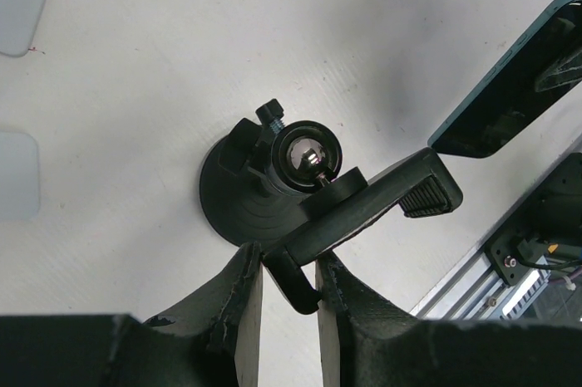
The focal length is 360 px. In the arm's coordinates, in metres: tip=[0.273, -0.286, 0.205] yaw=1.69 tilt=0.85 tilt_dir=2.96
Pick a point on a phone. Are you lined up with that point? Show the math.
Phone: at (504, 105)
Going straight down, the gripper lands at: (291, 244)
Error right in the image ≈ 0.194 m
Error up in the image ≈ 0.081 m
Image right, in the arm's axes = (cos(yaw), sin(yaw)) = (cos(1.69), sin(1.69)) = (-0.119, 0.993)
Image up, in the arm's axes = (-sin(yaw), cos(yaw)) = (-0.993, -0.119)
Move = error right * image right + error up * image up = 0.194 * (-0.119, 0.993) + 0.081 * (-0.993, -0.119) = (-0.104, 0.183) m
Goal = tip + move = (0.273, -0.286) + (-0.104, 0.183) = (0.169, -0.103) m
Distance to move = sqrt((-0.104)^2 + 0.183^2) = 0.210 m
Lined up (within 0.02 m)? 0.210 >= 0.02, so no
